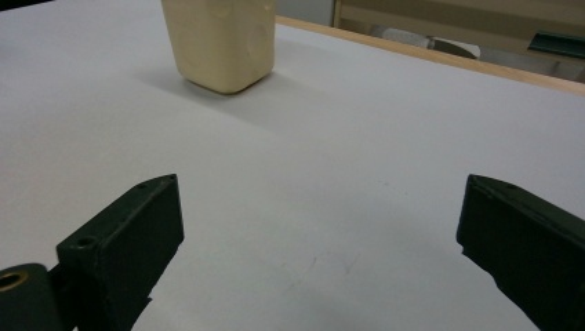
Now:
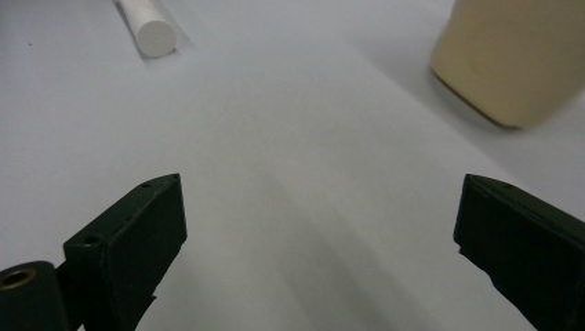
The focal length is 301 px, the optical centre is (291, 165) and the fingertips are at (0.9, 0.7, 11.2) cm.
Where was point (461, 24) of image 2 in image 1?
[173, 38]
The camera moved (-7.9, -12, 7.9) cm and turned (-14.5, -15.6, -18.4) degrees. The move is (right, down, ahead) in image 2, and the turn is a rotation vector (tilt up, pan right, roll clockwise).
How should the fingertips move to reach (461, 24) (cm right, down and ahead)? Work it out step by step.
Same point in image 1: (173, 38)
Lens distortion: small
Without the rotation = (173, 38) rotated by (14.5, 15.6, 18.4) degrees = (311, -77)
Shift in x = 311 - 461 = -150 px
Pixels from centre = 311 - 291 = 20 px
Depth = (focal length * move right - pixels from centre * move ahead) / shift = (301 * (-7.9) - 20 * 7.9) / (-150) = (-2377.9 - 158) / (-150) = -2535.9 / (-150) = 16.9 cm
Right of the camera = (x - centre x) * depth / focal length = (461 - 291) * 16.9 / 301 = 9.5 cm
Down from the camera = (y - centre y) * depth / focal length = (24 - 165) * 16.9 / 301 = -7.9 cm
From the fingertips = (right, down, depth) - fingertips = (9.5, -7.9, 16.9) - (0.9, 0.7, 11.2) = (8.6, -8.6, 5.7) cm
Between the fingers? no
